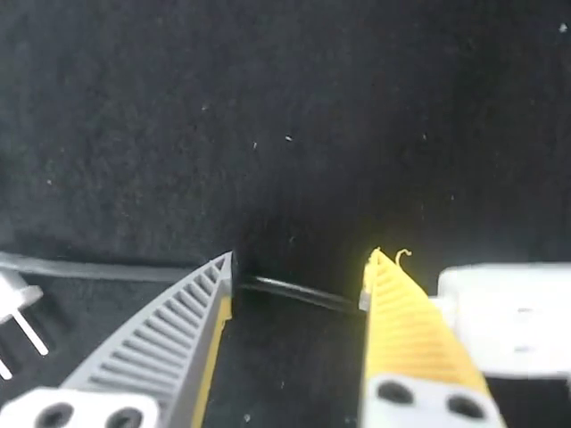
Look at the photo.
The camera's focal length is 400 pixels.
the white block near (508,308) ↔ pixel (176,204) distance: 10.4 centimetres.
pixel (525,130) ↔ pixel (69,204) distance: 14.7 centimetres.
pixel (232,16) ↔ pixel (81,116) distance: 5.6 centimetres.
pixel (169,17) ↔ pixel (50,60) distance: 3.9 centimetres.
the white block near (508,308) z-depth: 11.8 centimetres.
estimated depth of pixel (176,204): 12.9 centimetres.
